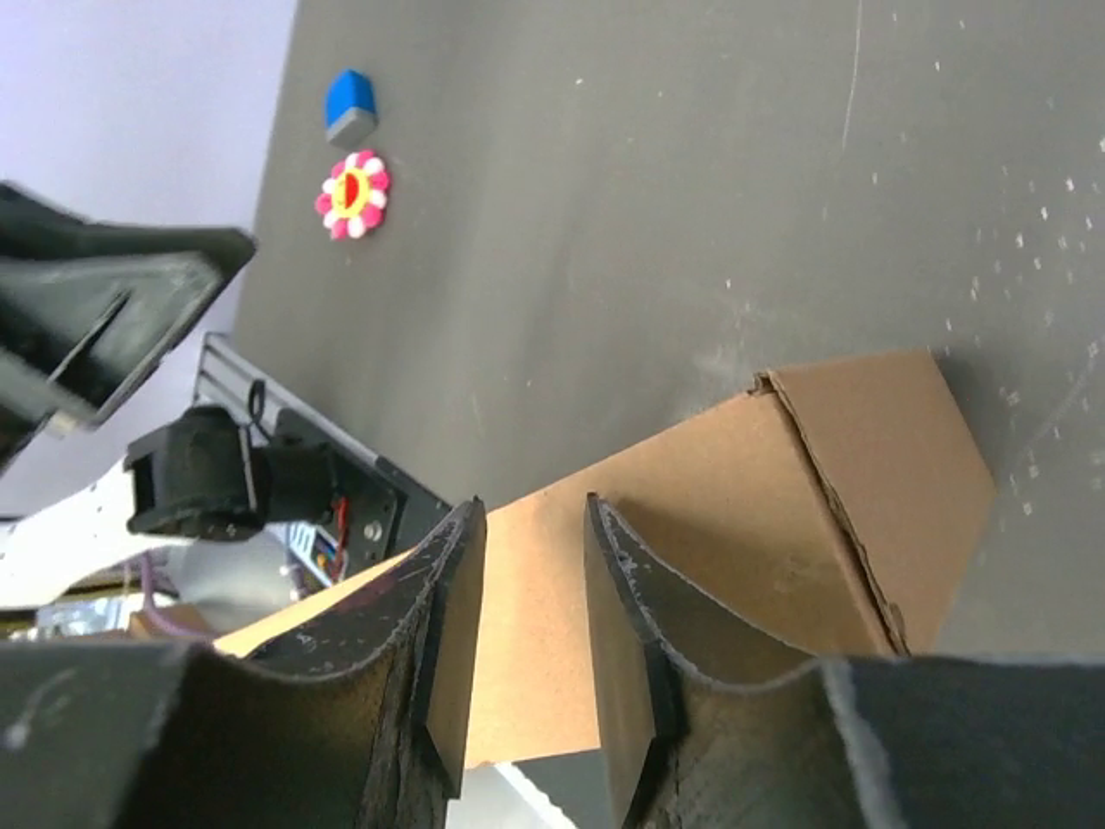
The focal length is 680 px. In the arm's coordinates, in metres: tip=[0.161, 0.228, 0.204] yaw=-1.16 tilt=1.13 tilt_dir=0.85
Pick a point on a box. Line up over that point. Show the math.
Box: at (822, 499)
Spot straight below the gripper: (560, 511)
Gap right in the image ~ 0.056 m
Gap up in the image ~ 0.004 m
Image right, in the arm's axes = (cos(yaw), sin(yaw)) = (cos(-1.16), sin(-1.16)) = (0.399, -0.917)
Image up, in the arm's axes = (-sin(yaw), cos(yaw)) = (0.917, 0.399)
Move = gap right * image right + gap up * image up = 0.056 * (0.399, -0.917) + 0.004 * (0.917, 0.399) = (0.026, -0.050) m
Target = tip + move = (0.161, 0.228) + (0.026, -0.050) = (0.187, 0.178) m
Length of the move = sqrt(0.026**2 + (-0.050)**2) = 0.056 m
Lined up to begin with (within 0.02 m)? 0.056 >= 0.02, so no
